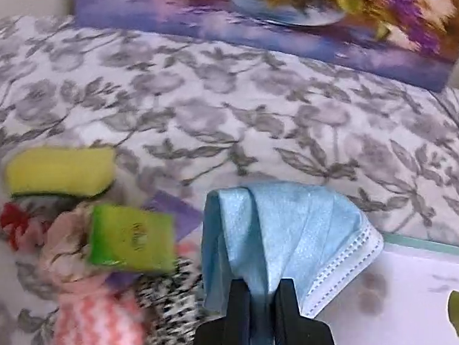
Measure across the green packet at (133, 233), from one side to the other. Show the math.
Actual size: about 4.8 cm
Edges: (130, 273), (136, 207)
Size in the image = sqrt((136 - 130)^2 + (273 - 207)^2) = 66 px
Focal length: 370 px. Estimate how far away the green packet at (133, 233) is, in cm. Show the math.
Depth = focal length * actual size / size in the image = 370 * 4.8 / 66 = 26.9 cm
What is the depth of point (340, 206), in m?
0.135
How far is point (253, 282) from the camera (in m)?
0.121
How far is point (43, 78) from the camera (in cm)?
41.0
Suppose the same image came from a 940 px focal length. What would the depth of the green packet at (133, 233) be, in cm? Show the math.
Depth = focal length * actual size / size in the image = 940 * 4.8 / 66 = 68.4 cm
